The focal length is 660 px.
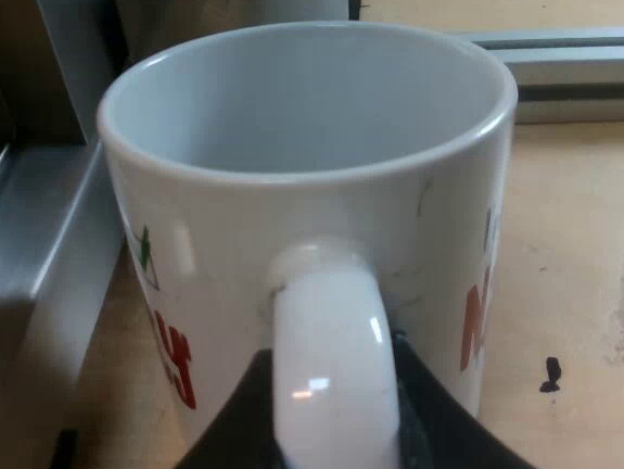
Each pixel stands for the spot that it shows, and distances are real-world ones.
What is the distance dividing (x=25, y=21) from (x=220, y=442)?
0.504ft

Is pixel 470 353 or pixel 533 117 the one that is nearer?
pixel 470 353

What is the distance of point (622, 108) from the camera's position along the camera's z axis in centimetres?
29.1

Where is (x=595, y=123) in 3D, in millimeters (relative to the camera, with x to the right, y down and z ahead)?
(126, -50, 297)

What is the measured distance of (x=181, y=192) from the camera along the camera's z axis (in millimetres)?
107

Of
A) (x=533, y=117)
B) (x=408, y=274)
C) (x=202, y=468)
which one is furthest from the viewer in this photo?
(x=533, y=117)

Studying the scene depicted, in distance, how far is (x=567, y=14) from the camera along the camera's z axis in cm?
38.1

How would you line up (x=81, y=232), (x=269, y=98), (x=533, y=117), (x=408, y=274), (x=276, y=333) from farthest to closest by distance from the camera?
(x=533, y=117)
(x=81, y=232)
(x=269, y=98)
(x=408, y=274)
(x=276, y=333)

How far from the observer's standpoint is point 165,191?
11.0 cm

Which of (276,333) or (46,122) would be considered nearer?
(276,333)

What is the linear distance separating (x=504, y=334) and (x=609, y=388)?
34mm

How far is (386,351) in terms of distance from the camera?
90 mm

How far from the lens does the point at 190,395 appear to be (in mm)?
142

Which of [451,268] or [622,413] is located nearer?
[451,268]

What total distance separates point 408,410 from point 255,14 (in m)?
0.174

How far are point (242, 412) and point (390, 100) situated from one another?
0.102m

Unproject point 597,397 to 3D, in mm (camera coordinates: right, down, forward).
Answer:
(84, 48, 195)

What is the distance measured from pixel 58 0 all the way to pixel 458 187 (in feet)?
0.449

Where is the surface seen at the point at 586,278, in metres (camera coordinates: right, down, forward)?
(0.096, 0.015, 0.231)

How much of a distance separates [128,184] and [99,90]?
0.111 meters

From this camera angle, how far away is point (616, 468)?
0.585 ft

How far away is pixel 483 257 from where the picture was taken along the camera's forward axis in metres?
0.135

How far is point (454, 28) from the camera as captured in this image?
14.84 inches
